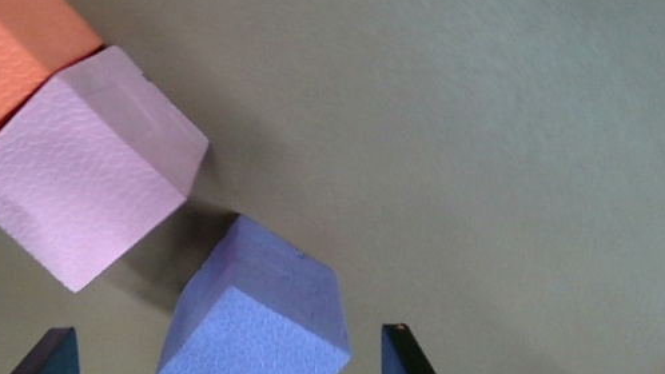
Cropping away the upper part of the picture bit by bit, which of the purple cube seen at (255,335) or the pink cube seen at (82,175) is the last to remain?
the purple cube

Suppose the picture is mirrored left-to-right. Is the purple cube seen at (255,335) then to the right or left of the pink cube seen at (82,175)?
left

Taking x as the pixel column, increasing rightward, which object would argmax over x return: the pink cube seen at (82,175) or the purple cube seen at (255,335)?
the purple cube

